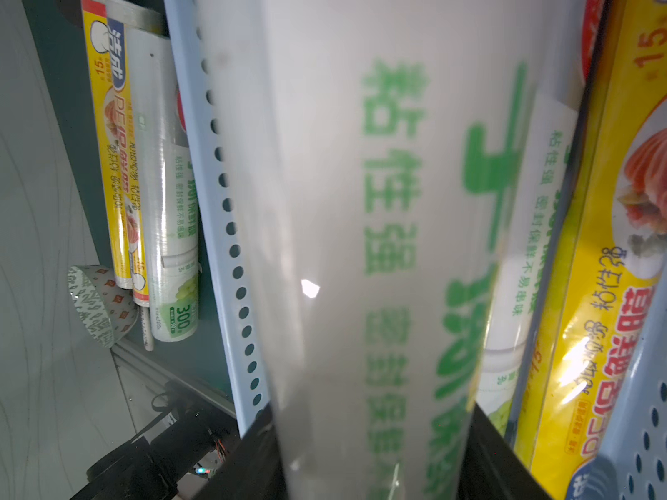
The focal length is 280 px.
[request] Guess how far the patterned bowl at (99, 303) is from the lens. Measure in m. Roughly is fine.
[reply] Approx. 0.40 meters
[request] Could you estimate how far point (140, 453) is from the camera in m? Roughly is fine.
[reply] Approx. 0.37 meters
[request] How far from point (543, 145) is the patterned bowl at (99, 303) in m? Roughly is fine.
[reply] Approx. 0.50 meters
